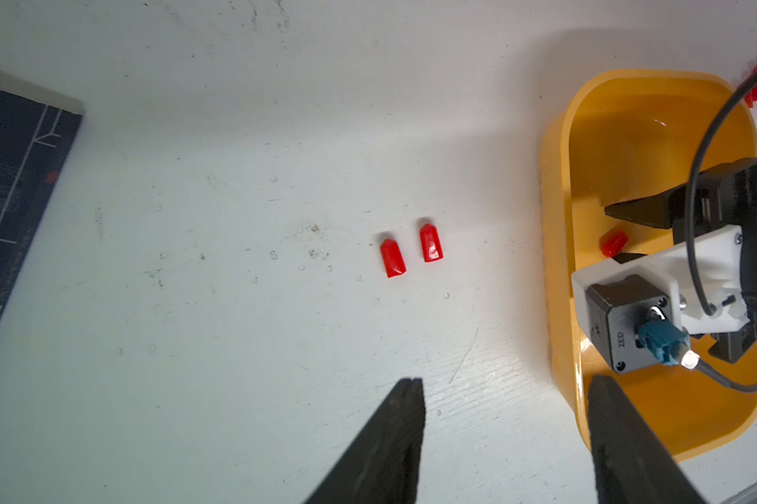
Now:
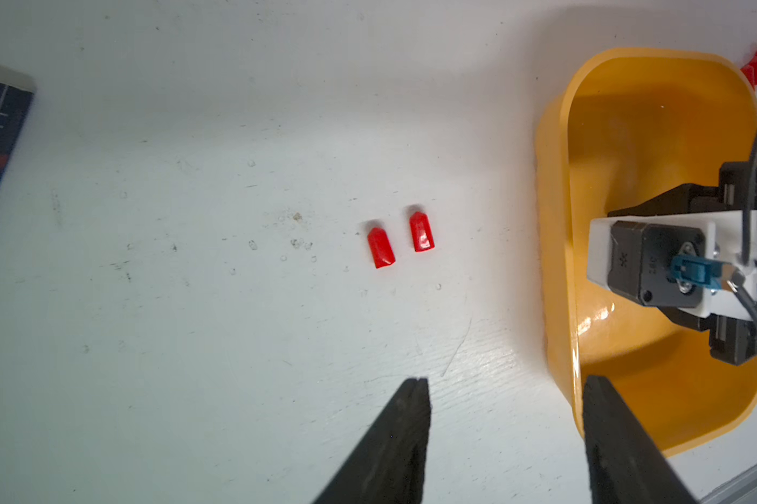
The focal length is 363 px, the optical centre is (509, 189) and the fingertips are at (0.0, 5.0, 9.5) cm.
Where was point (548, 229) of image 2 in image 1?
[551, 242]
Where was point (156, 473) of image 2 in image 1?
[179, 472]
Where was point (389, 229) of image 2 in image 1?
[400, 240]
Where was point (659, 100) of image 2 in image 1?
[657, 118]
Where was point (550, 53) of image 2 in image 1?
[552, 74]
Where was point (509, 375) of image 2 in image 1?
[514, 382]
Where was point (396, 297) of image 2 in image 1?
[406, 305]
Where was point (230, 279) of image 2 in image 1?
[252, 286]
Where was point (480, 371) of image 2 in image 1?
[486, 378]
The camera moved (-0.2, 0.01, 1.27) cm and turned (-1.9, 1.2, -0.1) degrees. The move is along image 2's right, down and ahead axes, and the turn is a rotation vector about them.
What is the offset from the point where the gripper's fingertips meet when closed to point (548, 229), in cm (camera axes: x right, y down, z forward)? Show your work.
In image 1: (551, 242)
Lens distortion: small
With the camera's turn undone = (551, 242) rotated by (1.9, -1.2, 0.1) degrees = (543, 230)
Parallax in x = 543 - 548 = -5 px, too small to triangulate
Estimated depth: about 25.0 cm
Right of the camera: about 2.7 cm
Down from the camera: about 2.6 cm
From the fingertips = (right, down, depth) - fingertips = (2.7, 2.6, 25.0) - (0.0, 5.0, 9.5) = (2.7, -2.4, 15.5) cm
Between the fingers? no
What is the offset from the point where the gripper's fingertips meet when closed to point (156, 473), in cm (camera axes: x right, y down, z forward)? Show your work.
In image 1: (179, 472)
Lens distortion: small
With the camera's turn undone = (179, 472) rotated by (1.9, -1.2, 0.1) degrees = (173, 458)
Parallax in x = 173 - 156 = 17 px
Pixels from centre = 173 - 509 = -336 px
Depth = (focal length * move right - pixels from centre * move ahead) / parallax = (363 * (-0.2) - (-336) * 1.27) / 17 = (-72.6 - (-426.72)) / 17 = 354.12 / 17 = 20.8 cm
Right of the camera: about -20.3 cm
Down from the camera: about 15.4 cm
From the fingertips = (right, down, depth) - fingertips = (-20.3, 15.4, 20.8) - (0.0, 5.0, 9.5) = (-20.3, 10.4, 11.3) cm
Between the fingers? no
